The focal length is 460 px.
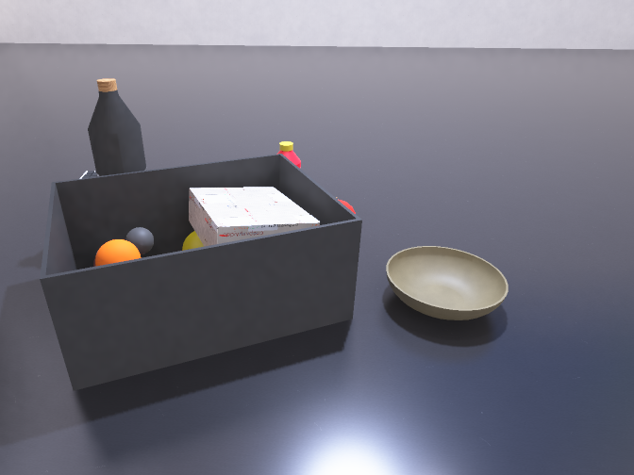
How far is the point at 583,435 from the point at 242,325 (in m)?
0.423

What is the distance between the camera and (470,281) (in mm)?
796

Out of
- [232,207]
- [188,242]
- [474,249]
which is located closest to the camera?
[232,207]

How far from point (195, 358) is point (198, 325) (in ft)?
0.183

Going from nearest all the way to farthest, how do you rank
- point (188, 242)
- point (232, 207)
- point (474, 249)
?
point (232, 207) < point (188, 242) < point (474, 249)

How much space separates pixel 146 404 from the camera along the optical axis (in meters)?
0.547

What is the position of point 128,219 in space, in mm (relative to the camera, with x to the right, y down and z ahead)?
(-333, -32, 790)

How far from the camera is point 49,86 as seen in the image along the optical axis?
222.0 cm

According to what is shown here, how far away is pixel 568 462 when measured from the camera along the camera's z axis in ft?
1.708

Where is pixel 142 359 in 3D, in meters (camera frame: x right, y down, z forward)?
(-0.226, 0.159, 0.582)

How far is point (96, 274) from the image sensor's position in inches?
19.78

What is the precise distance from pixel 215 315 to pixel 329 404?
18.3 centimetres

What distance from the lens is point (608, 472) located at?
0.513 m

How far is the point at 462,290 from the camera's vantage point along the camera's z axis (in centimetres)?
78.7

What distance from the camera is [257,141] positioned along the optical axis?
149.0cm

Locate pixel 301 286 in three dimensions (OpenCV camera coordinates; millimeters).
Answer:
(-22, 69, 641)

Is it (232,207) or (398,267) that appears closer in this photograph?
(232,207)

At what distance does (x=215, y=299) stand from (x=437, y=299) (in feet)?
1.211

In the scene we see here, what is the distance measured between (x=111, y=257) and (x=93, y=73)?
239.1 cm

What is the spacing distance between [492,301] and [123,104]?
681 mm

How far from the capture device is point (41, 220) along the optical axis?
0.957 m
